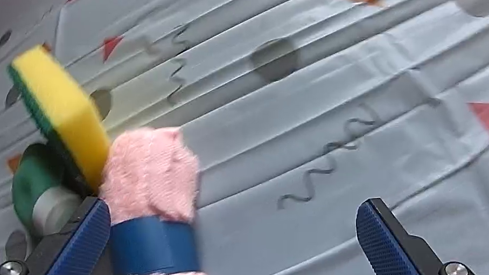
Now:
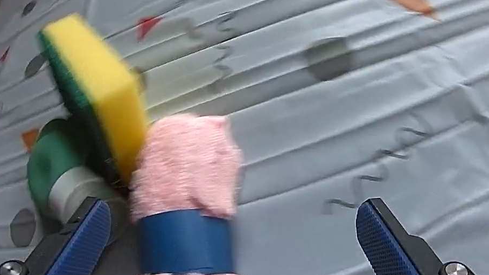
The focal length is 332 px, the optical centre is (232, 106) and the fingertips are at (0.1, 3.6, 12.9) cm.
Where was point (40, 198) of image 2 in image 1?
[25, 218]
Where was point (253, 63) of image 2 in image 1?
[205, 72]
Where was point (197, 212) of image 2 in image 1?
[156, 218]
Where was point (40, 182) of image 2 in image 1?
[24, 204]
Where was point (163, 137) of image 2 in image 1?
[122, 152]
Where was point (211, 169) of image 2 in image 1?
[166, 177]
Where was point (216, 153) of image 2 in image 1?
[170, 162]
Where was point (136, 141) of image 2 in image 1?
[100, 158]
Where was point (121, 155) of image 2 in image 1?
[88, 172]
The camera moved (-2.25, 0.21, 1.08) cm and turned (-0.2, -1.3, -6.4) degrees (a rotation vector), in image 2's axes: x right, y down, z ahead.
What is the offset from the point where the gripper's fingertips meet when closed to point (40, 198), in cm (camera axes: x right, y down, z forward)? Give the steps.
Same point in image 1: (25, 218)
Lens distortion: too large to triangulate
Estimated depth ~ 16.7 cm
Right of the camera ~ -11.4 cm
Down from the camera ~ 5.4 cm
Offset = (right, down, depth) - fingertips = (-11.4, 5.4, 16.7) - (0.1, 3.6, 12.9) = (-11.5, 1.8, 3.8) cm
Between the fingers? no
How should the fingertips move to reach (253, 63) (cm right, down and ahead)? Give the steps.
Same point in image 1: (205, 72)
Lens distortion: small
Corrected for the turn = (205, 72) rotated by (0.2, 1.3, 6.4) degrees = (217, 69)
Disparity in x = 217 - 253 = -36 px
Pixels from centre = 217 - 232 = -15 px
Depth = (focal length * move right - pixels from centre * move ahead) / disparity = (332 * (-2.25) - (-15) * 1.08) / (-36) = (-747 - (-16.2)) / (-36) = -730.8 / (-36) = 20.3 cm
Right of the camera = (x - centre x) * depth / focal length = (253 - 232) * 20.3 / 332 = 1.3 cm
Down from the camera = (y - centre y) * depth / focal length = (63 - 106) * 20.3 / 332 = -2.6 cm
Offset = (right, down, depth) - fingertips = (1.3, -2.6, 20.3) - (0.1, 3.6, 12.9) = (1.2, -6.2, 7.4) cm
Between the fingers? no
